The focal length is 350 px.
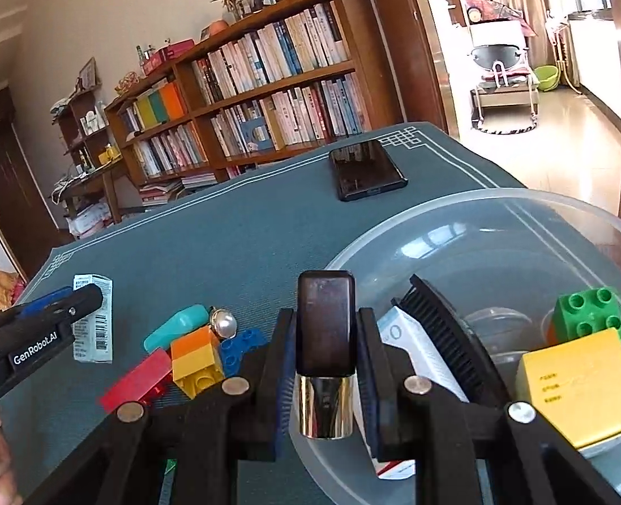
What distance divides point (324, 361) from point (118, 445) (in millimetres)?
68

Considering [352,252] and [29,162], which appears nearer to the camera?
[352,252]

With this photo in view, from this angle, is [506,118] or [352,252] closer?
[352,252]

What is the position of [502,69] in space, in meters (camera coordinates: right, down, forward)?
(1.528, -1.441, 2.189)

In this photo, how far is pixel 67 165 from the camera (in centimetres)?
280.9

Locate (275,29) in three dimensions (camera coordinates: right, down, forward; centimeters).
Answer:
(-13.0, -76.9, 102.6)

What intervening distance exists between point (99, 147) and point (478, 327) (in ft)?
8.908

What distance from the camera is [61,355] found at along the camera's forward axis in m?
0.301

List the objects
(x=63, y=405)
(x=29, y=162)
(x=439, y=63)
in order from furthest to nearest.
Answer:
(x=29, y=162) → (x=439, y=63) → (x=63, y=405)

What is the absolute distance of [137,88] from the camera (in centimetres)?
149.4

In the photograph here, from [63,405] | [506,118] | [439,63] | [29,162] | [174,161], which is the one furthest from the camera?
[29,162]

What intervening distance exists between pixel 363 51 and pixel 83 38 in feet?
7.166

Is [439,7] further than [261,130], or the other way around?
[439,7]

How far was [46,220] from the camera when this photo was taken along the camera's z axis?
390.8 cm

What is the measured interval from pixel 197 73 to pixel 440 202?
1.426m

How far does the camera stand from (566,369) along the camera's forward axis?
0.097m

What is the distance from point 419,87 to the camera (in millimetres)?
1076

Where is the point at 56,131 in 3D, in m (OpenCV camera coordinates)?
(-2.549, -1.143, 2.639)

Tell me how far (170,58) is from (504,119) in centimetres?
277.9

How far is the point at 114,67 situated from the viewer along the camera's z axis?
5.722 feet

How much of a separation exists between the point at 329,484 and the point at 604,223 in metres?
0.212

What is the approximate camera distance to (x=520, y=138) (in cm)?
224.5

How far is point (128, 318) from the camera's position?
12.58 inches
